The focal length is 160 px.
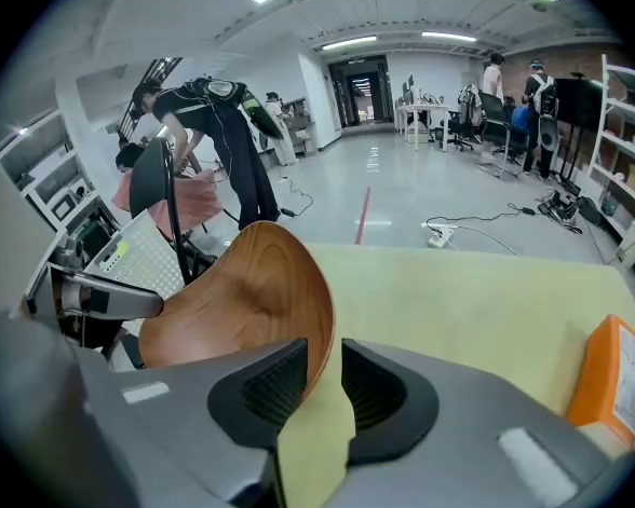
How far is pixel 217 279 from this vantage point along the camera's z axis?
194 mm

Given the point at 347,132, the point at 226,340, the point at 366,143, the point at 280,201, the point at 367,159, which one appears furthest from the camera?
the point at 347,132

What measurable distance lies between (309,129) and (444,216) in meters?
3.477

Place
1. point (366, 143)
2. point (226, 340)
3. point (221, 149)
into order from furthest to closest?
1. point (366, 143)
2. point (221, 149)
3. point (226, 340)

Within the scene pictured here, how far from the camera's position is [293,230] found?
1.210m

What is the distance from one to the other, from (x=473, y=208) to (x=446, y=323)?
1287 millimetres

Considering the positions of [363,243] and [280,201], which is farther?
[280,201]

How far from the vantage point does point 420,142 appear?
2.550m

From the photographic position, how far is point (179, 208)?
930mm

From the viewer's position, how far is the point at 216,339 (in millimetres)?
163

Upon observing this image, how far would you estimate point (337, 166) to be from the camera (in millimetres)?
2172

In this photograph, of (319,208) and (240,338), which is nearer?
(240,338)

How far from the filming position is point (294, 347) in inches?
3.35

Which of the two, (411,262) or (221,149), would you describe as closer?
(411,262)

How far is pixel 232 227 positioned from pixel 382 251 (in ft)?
5.470

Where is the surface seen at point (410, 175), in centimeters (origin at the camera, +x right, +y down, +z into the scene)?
(96.7, -83.3, 146.9)

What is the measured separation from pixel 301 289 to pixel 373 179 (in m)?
1.732

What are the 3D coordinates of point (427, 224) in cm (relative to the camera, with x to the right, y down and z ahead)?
(67.6, -18.5, 88.5)

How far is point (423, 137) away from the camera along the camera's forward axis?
2524mm

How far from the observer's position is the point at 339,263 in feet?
0.868

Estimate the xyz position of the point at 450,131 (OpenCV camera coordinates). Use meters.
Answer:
(2.301, -2.191, 1.960)

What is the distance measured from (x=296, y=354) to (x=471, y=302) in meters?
0.222

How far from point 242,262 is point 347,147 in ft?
12.623
